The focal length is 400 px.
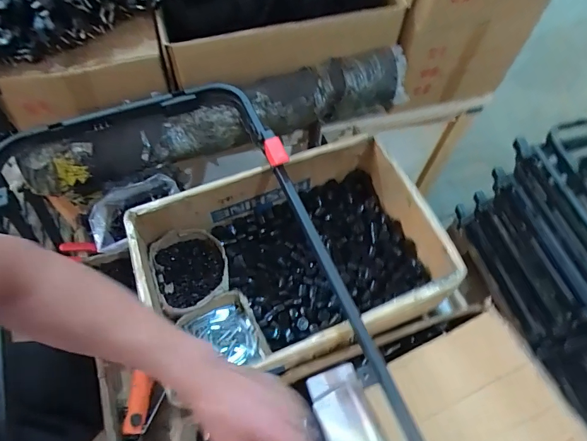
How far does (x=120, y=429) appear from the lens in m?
0.722

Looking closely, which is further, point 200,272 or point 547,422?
point 200,272

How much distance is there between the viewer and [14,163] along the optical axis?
0.753 m

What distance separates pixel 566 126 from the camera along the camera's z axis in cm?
122.7

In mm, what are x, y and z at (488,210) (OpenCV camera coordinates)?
(734, -37, 1494)

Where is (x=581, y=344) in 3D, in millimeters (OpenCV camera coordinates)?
(885, 381, 1217)

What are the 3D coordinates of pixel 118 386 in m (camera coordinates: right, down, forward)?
(-0.337, 0.320, 0.765)

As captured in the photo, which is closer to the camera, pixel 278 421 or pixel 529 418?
pixel 278 421

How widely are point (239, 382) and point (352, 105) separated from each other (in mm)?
710

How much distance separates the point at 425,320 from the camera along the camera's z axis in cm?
68.1

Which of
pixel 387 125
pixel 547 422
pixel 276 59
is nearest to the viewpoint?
pixel 547 422

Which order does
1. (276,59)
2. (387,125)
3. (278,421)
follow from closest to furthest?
(278,421)
(276,59)
(387,125)

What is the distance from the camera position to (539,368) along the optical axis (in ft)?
2.046

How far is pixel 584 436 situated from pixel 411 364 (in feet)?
0.820

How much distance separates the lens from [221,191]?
750mm

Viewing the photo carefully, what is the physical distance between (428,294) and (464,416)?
19.0cm

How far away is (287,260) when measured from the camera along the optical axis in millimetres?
835

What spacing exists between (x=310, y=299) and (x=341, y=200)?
0.791 feet

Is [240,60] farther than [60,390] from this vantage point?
Yes

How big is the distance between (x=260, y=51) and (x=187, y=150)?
34.1 cm

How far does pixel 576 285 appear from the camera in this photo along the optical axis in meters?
1.239

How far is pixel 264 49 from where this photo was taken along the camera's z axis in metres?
0.966

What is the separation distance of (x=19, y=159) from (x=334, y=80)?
0.655m
